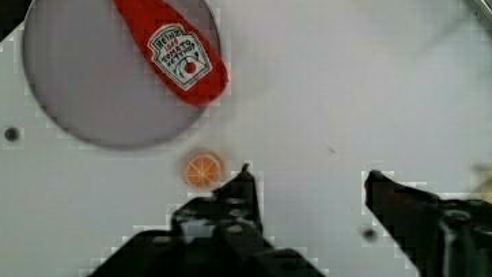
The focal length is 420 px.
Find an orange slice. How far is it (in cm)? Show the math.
Position in the image: (203, 170)
Endpoints: (180, 169), (224, 169)
Size in pixels = 224 − 180 = 44 px
Actual size ≈ 5.8 cm
Depth = focal length × actual size / size in pixels = 420 × 5.8 / 44 = 55.4 cm
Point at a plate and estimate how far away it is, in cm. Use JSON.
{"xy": [80, 82], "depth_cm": 51.8}
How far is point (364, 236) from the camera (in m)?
0.55
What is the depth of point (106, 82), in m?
0.52
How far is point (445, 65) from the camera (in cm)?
55.8
